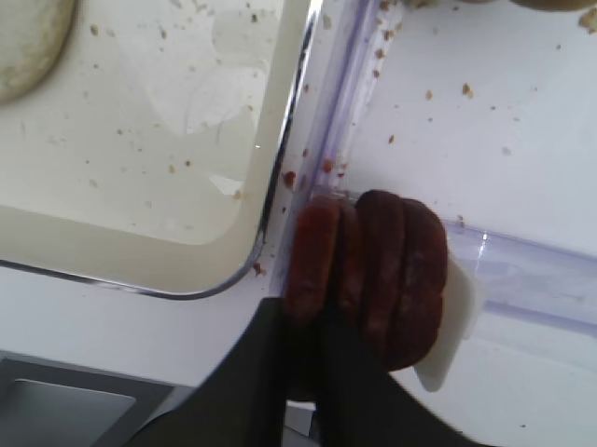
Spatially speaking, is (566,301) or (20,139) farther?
(566,301)

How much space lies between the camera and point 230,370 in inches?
3.29

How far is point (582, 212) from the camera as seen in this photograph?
0.18 m

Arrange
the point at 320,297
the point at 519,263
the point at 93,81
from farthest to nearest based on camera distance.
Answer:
the point at 519,263 > the point at 93,81 > the point at 320,297

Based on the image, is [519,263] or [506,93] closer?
[506,93]

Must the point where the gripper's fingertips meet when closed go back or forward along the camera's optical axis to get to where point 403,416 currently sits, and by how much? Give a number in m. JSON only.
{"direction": "back", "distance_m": 0.050}

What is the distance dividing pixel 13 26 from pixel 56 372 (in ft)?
1.15

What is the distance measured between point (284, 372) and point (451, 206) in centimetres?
11.9

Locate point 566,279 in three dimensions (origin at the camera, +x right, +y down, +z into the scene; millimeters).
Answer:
(111, 29, 191)

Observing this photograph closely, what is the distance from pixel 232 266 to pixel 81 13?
0.10 metres

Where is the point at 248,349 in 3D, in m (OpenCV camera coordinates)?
(-0.010, 0.028, 0.091)

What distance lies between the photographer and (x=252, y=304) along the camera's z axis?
0.19m

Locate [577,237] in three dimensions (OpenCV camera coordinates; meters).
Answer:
(0.111, 0.012, 0.185)

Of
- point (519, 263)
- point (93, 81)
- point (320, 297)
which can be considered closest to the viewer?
point (320, 297)

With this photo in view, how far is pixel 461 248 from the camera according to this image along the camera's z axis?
185 mm

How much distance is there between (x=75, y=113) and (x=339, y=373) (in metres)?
0.13

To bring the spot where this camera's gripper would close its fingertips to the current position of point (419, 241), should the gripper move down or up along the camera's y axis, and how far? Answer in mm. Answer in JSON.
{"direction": "up", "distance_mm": 24}

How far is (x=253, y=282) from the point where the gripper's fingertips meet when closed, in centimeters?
7.3

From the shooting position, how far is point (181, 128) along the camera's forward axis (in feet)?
0.54

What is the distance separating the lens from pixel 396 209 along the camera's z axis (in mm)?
131

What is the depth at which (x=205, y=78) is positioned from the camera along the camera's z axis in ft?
0.52

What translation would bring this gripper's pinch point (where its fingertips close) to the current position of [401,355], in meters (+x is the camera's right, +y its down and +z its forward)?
(0.027, 0.005, 0.001)

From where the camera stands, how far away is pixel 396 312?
0.390 ft

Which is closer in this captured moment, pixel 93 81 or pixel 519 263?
pixel 93 81

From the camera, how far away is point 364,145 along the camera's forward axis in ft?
0.56
